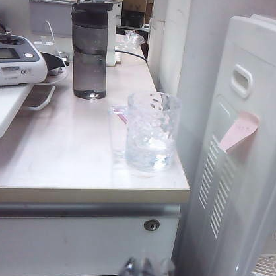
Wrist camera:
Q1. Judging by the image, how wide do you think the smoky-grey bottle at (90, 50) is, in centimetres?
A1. Somewhere near 6.7 centimetres.

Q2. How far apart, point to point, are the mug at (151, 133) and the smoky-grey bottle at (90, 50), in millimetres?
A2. I'd say 290 millimetres.

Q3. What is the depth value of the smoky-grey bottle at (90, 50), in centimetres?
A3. The smoky-grey bottle at (90, 50) sits about 61.1 centimetres away.

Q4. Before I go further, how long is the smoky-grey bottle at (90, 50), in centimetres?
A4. I'd guess 19.4 centimetres.

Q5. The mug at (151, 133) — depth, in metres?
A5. About 0.424 metres.

